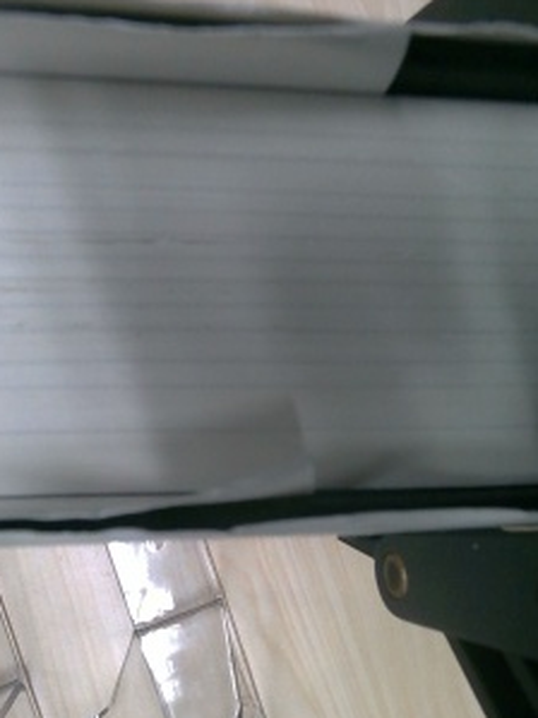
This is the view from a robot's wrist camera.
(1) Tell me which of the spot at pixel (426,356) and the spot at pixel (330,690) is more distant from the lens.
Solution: spot at pixel (330,690)
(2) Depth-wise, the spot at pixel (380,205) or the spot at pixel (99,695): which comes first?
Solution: spot at pixel (380,205)
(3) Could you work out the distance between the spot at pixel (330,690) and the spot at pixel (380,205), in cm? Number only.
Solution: 27.1
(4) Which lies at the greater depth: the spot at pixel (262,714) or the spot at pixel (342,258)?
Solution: spot at pixel (262,714)
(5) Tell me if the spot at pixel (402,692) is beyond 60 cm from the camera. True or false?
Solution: false
